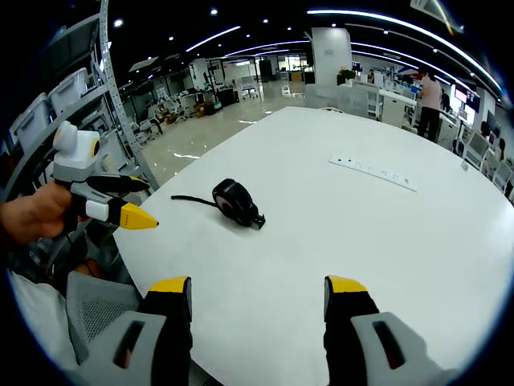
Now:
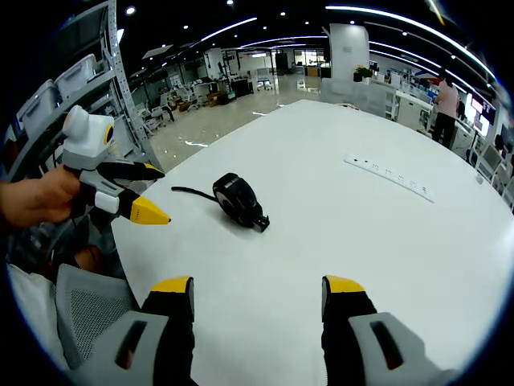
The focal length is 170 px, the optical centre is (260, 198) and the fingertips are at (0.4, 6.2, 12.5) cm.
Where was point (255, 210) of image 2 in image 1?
[252, 210]
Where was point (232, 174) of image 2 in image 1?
[229, 179]
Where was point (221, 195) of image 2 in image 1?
[221, 199]
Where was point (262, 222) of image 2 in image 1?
[258, 220]
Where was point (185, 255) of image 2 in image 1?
[189, 258]
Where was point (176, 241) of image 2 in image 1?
[179, 246]
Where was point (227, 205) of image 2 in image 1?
[227, 207]
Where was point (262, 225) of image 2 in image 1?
[259, 223]
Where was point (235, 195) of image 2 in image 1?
[234, 197]
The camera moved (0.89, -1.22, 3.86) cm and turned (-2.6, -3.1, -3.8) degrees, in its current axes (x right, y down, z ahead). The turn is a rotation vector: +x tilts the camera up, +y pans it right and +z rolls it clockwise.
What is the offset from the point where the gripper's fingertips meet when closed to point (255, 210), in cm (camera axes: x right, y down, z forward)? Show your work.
Same point in image 1: (252, 210)
Lens distortion: small
Corrected for the turn = (252, 210) rotated by (2.6, 3.1, 3.8) degrees = (261, 202)
Shift in y = 202 - 210 = -8 px, too small to triangulate
Depth ≈ 29.1 cm
Right of the camera = (x - centre x) * depth / focal length = (255 - 260) * 29.1 / 170 = -0.9 cm
Down from the camera = (y - centre y) * depth / focal length = (210 - 198) * 29.1 / 170 = 2.1 cm
Offset = (right, down, depth) - fingertips = (-0.9, 2.1, 29.1) - (0.4, 6.2, 12.5) = (-1.3, -4.1, 16.6) cm
Is that point where the fingertips would close? no
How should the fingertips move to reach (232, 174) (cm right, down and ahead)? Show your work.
Same point in image 1: (229, 179)
Lens distortion: small
Corrected for the turn = (229, 179) rotated by (2.6, 3.1, 3.8) degrees = (240, 170)
Shift in x = 240 - 232 = 8 px, too small to triangulate
Depth ≈ 29.2 cm
Right of the camera = (x - centre x) * depth / focal length = (232 - 260) * 29.2 / 170 = -4.8 cm
Down from the camera = (y - centre y) * depth / focal length = (174 - 198) * 29.2 / 170 = -4.1 cm
Offset = (right, down, depth) - fingertips = (-4.8, -4.1, 29.2) - (0.4, 6.2, 12.5) = (-5.2, -10.3, 16.7) cm
Is that point where the fingertips would close? no
